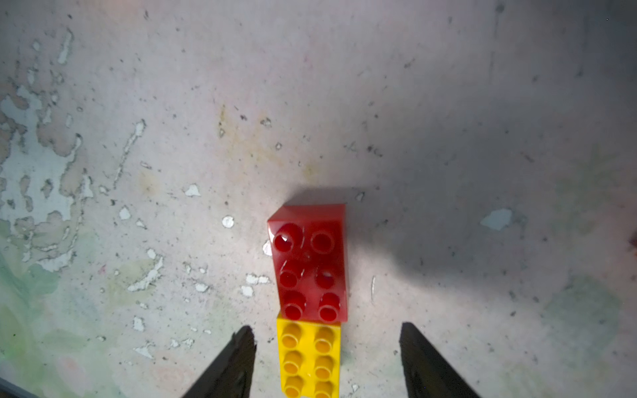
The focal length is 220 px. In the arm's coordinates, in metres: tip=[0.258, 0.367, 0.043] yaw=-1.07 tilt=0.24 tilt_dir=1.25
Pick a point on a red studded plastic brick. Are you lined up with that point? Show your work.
Red studded plastic brick: pixel (311, 265)
Where the gripper would land: (324, 321)
Offset right in the picture: about -0.007 m
Offset up in the picture: about 0.025 m
Picture right, in the arm's axes = (cos(yaw), sin(yaw)) = (cos(-1.07), sin(-1.07)) = (0.480, -0.877)
Picture up, in the arm's axes = (-sin(yaw), cos(yaw)) = (0.877, 0.480)
Move = offset right * picture right + offset up * picture up = -0.007 * (0.480, -0.877) + 0.025 * (0.877, 0.480) = (0.019, 0.018) m
Goal = tip + move = (0.258, 0.367) + (0.019, 0.018) = (0.277, 0.385) m
Distance to move = sqrt(0.019^2 + 0.018^2) = 0.026 m
Lined up (within 0.02 m)? 0.026 >= 0.02, so no
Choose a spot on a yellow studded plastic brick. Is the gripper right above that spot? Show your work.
Yellow studded plastic brick: pixel (311, 358)
Where the gripper would land: (324, 321)
Offset right in the picture: about -0.007 m
Offset up in the picture: about -0.026 m
Picture right, in the arm's axes = (cos(yaw), sin(yaw)) = (cos(-1.07), sin(-1.07)) = (0.480, -0.877)
Picture up, in the arm's axes = (-sin(yaw), cos(yaw)) = (0.877, 0.480)
Move = offset right * picture right + offset up * picture up = -0.007 * (0.480, -0.877) + (-0.026) * (0.877, 0.480) = (-0.026, -0.006) m
Goal = tip + move = (0.258, 0.367) + (-0.026, -0.006) = (0.232, 0.361) m
Distance to move = sqrt((-0.026)^2 + (-0.006)^2) = 0.027 m
Lined up (within 0.02 m)? 0.027 >= 0.02, so no
